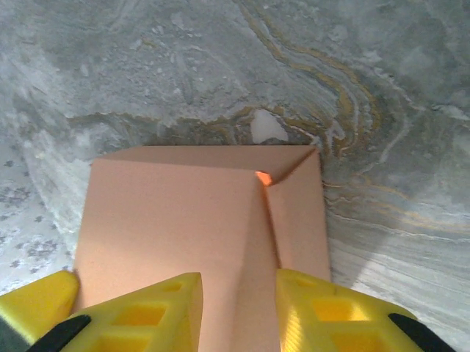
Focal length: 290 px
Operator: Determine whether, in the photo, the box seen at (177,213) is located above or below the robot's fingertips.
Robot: above
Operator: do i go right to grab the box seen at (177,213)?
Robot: nope
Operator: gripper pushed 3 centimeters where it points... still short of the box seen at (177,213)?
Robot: yep
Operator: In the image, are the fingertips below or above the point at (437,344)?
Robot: above
